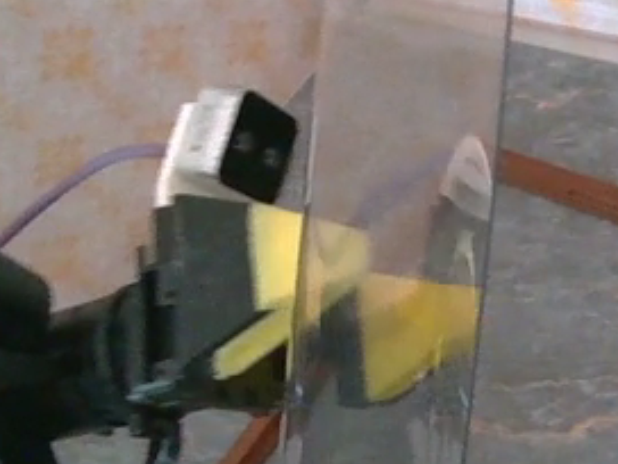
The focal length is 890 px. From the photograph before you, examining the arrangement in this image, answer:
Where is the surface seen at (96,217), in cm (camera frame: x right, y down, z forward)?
(-19.7, -1.3, 87.9)

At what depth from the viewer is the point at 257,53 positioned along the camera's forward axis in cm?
93.6

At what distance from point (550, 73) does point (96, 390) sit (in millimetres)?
501

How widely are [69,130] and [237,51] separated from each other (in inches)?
7.39

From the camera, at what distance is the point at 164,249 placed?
30.9 cm

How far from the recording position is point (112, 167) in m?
0.875

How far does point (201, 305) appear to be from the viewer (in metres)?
0.293

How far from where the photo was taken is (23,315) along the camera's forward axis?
1.181 feet

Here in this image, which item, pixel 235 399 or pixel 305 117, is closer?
pixel 235 399

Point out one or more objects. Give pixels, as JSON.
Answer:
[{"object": "clear pane", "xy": [405, 194]}]

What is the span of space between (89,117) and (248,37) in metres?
0.182

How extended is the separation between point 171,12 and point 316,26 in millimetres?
173

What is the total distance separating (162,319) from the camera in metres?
0.312

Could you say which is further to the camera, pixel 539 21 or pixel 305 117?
pixel 305 117

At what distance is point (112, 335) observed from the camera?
0.343 metres

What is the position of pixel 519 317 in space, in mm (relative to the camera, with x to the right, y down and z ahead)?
(146, 59, 603)

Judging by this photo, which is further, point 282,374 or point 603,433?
point 603,433

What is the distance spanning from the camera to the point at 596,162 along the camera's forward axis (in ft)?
2.121
